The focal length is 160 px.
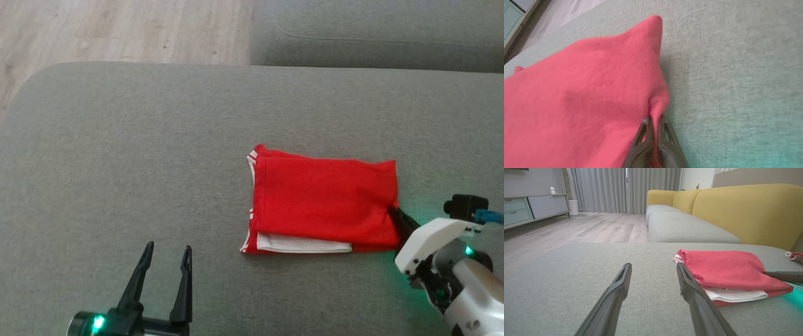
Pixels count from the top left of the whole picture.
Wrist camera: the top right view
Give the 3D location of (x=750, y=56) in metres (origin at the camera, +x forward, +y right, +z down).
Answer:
(0.107, 0.062, -0.017)

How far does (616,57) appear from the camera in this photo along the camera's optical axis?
0.356ft

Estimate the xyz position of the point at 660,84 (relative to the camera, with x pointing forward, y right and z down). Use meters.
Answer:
(0.100, 0.004, 0.000)

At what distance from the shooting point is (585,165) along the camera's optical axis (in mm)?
94

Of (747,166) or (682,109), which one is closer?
(747,166)

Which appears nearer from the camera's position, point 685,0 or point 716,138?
point 716,138

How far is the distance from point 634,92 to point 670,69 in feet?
0.144

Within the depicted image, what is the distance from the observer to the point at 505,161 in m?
0.124

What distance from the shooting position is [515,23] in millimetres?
1839

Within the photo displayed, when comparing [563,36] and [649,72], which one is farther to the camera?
[563,36]

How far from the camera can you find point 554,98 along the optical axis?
117 millimetres

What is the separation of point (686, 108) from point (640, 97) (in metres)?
0.033

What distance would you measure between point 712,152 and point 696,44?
83 millimetres

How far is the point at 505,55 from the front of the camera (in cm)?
184.5

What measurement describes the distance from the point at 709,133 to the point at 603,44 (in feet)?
0.293

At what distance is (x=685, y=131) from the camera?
10.0cm

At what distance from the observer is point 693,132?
0.097m

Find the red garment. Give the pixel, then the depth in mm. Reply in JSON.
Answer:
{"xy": [573, 108], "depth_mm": 108}
